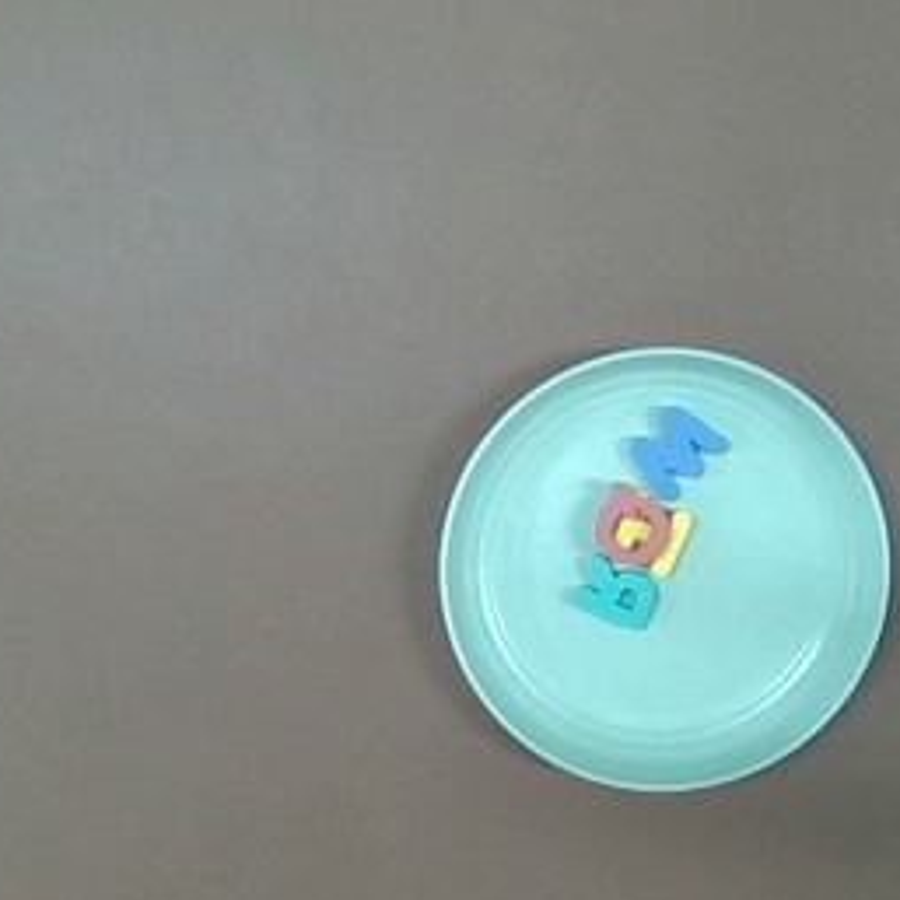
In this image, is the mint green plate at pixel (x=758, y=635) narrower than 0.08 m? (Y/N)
N
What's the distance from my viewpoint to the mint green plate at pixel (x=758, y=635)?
~62.2 cm
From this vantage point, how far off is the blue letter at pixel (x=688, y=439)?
~61.3 cm
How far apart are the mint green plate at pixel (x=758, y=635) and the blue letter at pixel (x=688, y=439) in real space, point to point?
~9.6 cm
